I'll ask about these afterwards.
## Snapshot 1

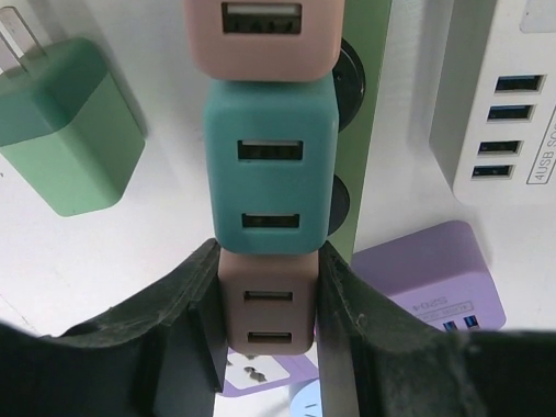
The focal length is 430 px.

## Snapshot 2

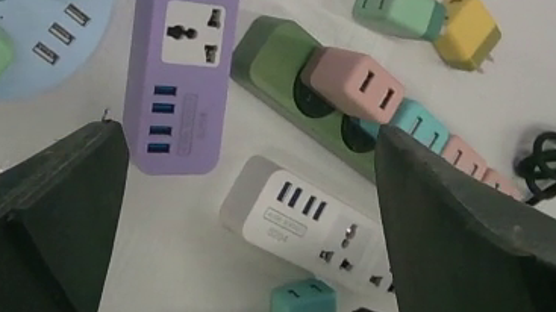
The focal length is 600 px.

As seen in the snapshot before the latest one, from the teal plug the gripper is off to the right.
